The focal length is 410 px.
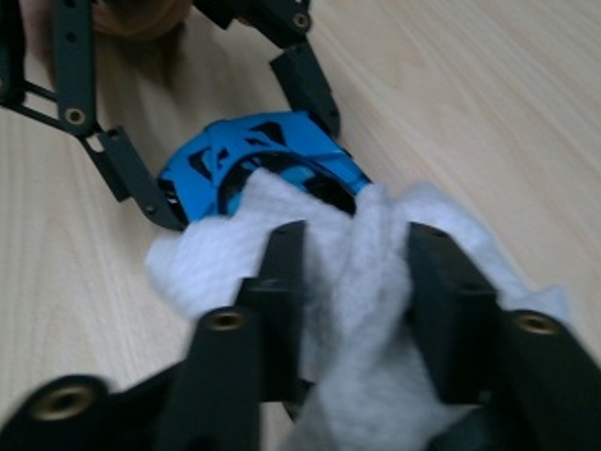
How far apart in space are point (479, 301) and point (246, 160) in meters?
0.104

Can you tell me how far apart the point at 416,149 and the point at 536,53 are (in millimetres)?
103

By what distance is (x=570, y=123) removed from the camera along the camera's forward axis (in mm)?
188

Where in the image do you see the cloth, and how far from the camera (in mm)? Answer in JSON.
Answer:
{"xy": [352, 282], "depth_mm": 94}

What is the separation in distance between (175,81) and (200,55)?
0.078ft

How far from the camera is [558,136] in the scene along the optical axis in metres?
0.184

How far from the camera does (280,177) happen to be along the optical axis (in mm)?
149

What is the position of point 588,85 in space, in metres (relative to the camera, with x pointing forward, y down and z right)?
(0.202, -0.072, 0.147)

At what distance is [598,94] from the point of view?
0.198 metres

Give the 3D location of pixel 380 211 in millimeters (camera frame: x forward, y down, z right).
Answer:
(108, -4, 21)

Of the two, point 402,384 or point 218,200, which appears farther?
point 218,200

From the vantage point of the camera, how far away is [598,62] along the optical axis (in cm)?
21.1

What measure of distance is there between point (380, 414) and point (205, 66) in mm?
194

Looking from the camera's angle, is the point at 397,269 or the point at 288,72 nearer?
the point at 397,269

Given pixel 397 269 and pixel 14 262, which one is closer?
pixel 397 269

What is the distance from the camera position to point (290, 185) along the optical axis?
0.445 ft

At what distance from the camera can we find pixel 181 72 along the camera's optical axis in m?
0.215

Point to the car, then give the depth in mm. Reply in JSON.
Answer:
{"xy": [260, 160], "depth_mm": 153}

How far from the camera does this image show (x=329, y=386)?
0.083 metres
